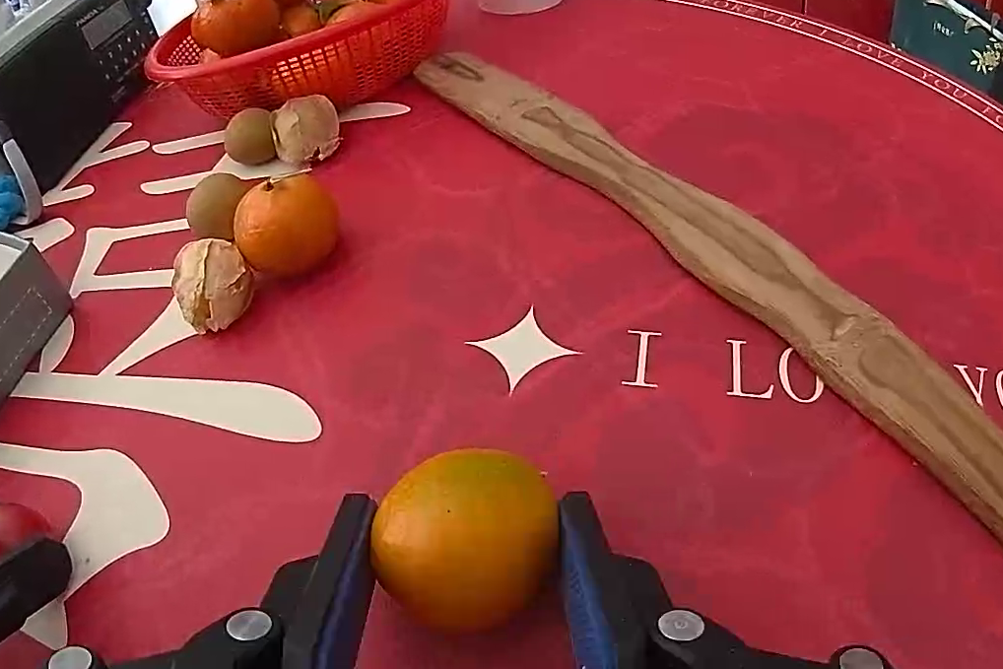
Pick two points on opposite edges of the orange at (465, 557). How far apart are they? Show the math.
True span ~ 3.5 cm
Edges: (465, 447), (465, 633)
Span in the image = 633 - 447 = 186 px
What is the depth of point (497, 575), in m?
0.101
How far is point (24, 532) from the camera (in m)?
0.133
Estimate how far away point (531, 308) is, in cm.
17.0
